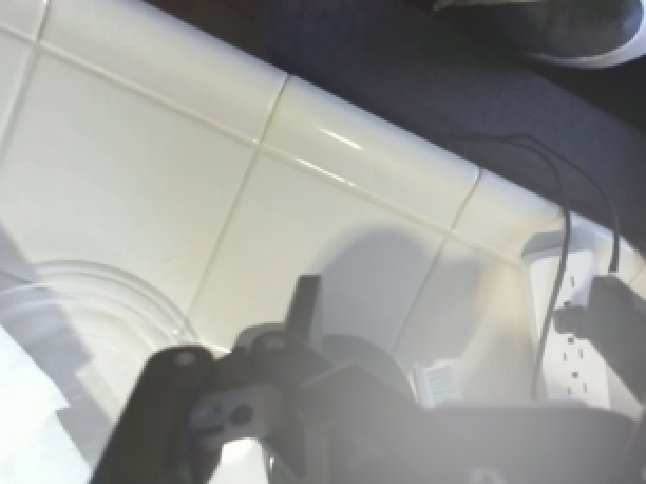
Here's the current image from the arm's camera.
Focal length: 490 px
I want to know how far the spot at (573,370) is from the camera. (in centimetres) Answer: around 36.4 centimeters
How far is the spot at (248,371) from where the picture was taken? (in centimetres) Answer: around 11.3 centimeters
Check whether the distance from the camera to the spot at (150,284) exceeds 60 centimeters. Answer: no
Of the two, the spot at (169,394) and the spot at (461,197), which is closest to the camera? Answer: the spot at (169,394)
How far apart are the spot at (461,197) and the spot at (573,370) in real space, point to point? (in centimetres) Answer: around 15.9 centimeters
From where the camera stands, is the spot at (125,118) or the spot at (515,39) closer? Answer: the spot at (125,118)
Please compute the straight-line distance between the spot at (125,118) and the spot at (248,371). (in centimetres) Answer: around 28.3 centimeters
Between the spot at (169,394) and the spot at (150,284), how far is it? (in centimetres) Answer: around 28.5 centimeters
